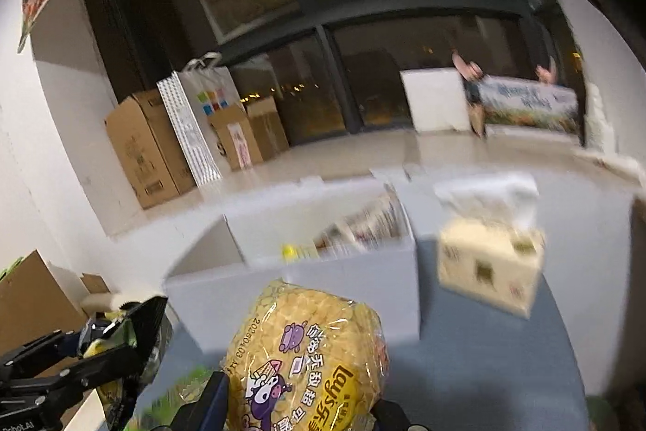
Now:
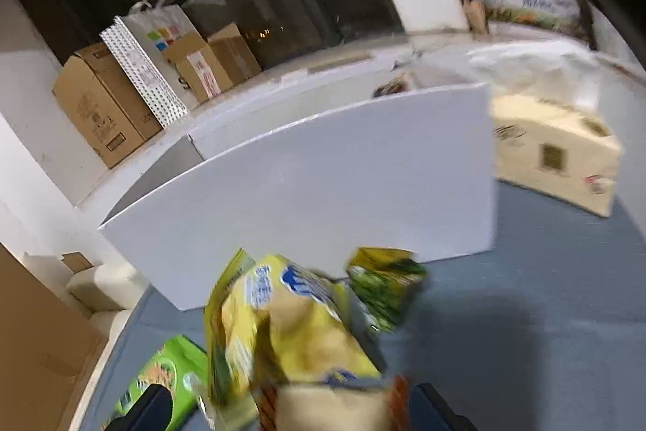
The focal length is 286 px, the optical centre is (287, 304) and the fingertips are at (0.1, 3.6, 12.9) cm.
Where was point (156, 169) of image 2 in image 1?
[201, 244]
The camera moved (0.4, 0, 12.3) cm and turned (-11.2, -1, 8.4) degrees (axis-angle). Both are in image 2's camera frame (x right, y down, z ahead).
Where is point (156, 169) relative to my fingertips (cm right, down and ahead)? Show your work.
In image 1: (201, 244)
Lens distortion: too large to triangulate
Depth by eye: about 26.2 cm
Right of the camera: about -14.2 cm
Down from the camera: about -14.8 cm
From the fingertips = (right, down, depth) - fingertips = (-14.2, -14.8, 26.2) - (0.1, 3.6, 12.9) = (-14.3, -18.4, 13.3) cm
Would closing now pinch that exact spot? no
